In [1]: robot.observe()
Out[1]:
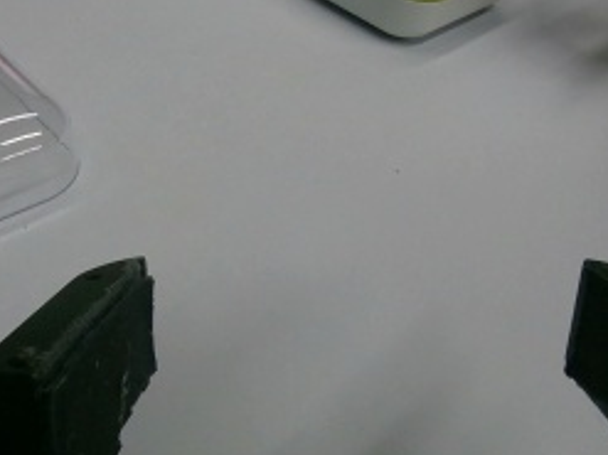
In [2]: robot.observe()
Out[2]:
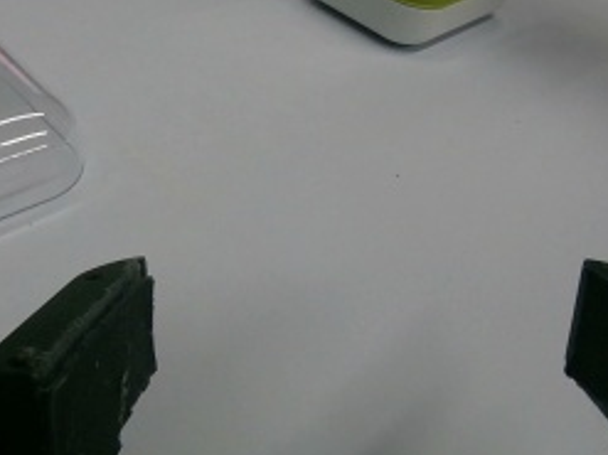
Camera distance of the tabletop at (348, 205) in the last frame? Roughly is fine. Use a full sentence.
The depth of the tabletop at (348, 205) in the last frame is 22 cm.
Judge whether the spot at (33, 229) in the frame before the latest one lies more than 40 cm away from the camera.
no
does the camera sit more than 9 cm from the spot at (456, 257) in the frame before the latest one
yes
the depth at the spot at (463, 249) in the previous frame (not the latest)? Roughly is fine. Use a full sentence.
By my estimate, the spot at (463, 249) in the previous frame (not the latest) is 21 cm from the camera.
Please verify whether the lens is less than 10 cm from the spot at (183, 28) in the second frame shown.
no
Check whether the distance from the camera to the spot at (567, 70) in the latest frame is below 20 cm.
no
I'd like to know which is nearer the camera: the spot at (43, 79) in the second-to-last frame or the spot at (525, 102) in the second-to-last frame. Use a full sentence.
The nearer to the camera, of the spot at (43, 79) in the second-to-last frame and the spot at (525, 102) in the second-to-last frame, is the spot at (43, 79) in the second-to-last frame.
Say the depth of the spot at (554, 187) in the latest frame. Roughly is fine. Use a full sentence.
The estimated depth of the spot at (554, 187) in the latest frame from the camera is 26 cm.
